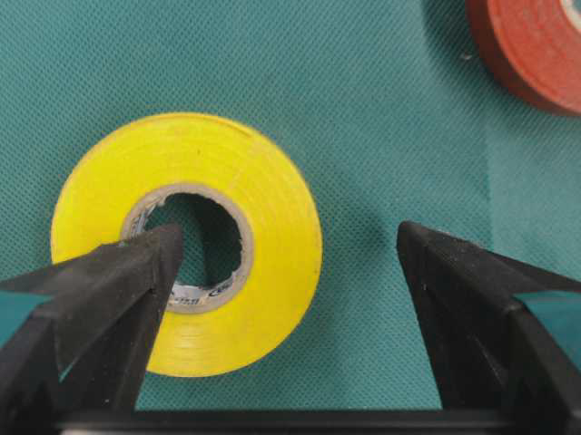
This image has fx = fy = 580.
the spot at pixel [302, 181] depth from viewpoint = 15.9 cm
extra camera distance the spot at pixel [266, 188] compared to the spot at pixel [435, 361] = 2.1 cm
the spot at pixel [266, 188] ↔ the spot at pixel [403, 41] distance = 6.1 cm
